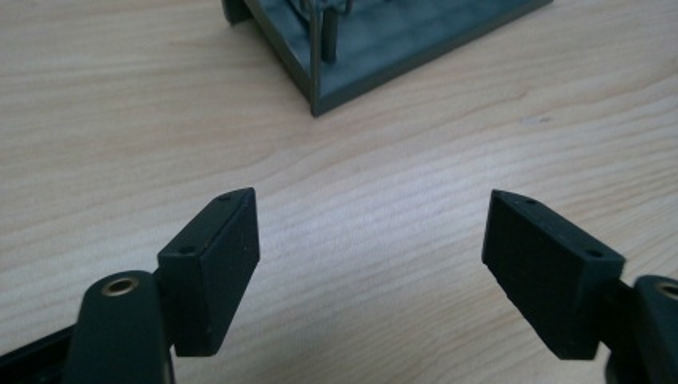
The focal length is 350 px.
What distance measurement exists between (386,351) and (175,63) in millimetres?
183

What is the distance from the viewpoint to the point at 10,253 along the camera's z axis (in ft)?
0.43

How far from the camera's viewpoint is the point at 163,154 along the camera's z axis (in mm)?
163

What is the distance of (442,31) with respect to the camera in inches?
8.43

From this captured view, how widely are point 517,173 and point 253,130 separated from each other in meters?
0.14

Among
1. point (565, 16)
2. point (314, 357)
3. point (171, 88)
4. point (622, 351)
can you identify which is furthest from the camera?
point (565, 16)

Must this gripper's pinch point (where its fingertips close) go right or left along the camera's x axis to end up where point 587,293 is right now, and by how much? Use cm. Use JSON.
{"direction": "right", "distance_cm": 3.6}

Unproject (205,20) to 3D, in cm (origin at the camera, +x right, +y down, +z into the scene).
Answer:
(-8.4, -10.8, 21.7)

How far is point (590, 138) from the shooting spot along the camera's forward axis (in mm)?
198

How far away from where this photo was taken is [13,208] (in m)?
0.14

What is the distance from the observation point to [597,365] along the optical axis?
0.13 meters

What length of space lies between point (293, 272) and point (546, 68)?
0.21 metres

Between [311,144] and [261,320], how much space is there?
86 mm

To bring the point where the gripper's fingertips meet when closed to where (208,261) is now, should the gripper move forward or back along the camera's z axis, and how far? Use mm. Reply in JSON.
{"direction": "back", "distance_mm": 51}

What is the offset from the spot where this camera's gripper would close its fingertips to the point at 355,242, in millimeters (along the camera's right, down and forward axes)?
(-2, 14, 39)

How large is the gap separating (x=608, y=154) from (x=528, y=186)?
59 mm

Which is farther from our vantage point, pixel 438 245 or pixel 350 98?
pixel 350 98

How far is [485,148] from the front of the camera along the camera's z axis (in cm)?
18.8

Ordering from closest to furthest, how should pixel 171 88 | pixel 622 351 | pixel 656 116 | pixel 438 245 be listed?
pixel 622 351
pixel 438 245
pixel 171 88
pixel 656 116

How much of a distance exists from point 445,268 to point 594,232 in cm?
8.0

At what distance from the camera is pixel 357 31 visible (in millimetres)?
202

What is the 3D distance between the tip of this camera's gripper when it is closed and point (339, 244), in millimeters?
41

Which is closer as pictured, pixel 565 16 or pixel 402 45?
pixel 402 45

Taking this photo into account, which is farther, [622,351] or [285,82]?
[285,82]

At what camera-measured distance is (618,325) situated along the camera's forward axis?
0.202 feet

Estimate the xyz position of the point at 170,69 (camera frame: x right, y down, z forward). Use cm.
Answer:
(-9.3, -6.8, 19.1)

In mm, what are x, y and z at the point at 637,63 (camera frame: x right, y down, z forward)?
(209, -91, 242)
